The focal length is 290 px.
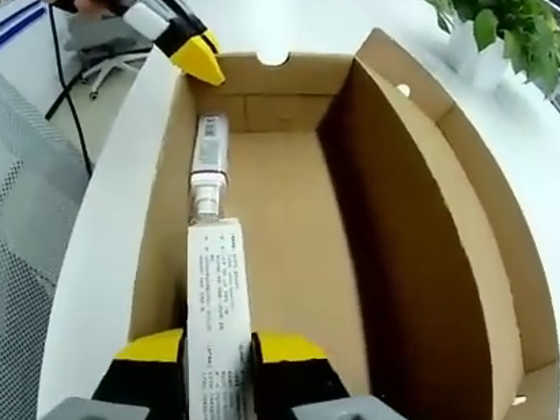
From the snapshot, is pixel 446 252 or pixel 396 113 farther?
pixel 396 113

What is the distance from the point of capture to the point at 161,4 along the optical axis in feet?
0.536

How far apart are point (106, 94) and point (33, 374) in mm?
2069

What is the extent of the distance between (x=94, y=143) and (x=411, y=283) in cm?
171.7

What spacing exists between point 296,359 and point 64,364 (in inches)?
6.90

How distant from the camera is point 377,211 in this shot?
21.0cm

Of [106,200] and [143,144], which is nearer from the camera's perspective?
[106,200]

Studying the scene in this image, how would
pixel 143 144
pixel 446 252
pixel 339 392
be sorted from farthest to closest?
1. pixel 143 144
2. pixel 446 252
3. pixel 339 392

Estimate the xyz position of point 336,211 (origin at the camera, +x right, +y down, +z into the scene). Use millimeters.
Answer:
(48, 1, 237)

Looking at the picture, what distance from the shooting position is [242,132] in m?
0.282

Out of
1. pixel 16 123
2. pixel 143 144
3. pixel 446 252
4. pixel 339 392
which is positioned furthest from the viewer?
pixel 143 144

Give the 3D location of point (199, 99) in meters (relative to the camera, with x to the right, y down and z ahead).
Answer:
(-0.071, -0.102, 0.242)

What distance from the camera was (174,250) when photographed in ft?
0.531

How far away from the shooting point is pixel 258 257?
0.207 meters

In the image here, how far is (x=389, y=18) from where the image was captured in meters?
0.657

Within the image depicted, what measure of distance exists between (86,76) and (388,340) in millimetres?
2494

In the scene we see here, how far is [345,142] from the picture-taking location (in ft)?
0.850

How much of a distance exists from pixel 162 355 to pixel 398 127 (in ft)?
0.623

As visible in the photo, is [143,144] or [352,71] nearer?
[352,71]

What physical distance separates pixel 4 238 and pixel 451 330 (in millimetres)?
335

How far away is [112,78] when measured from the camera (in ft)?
5.893

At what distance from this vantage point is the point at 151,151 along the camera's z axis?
10.39 inches

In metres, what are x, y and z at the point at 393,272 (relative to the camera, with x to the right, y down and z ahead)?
(0.080, 0.042, 0.184)
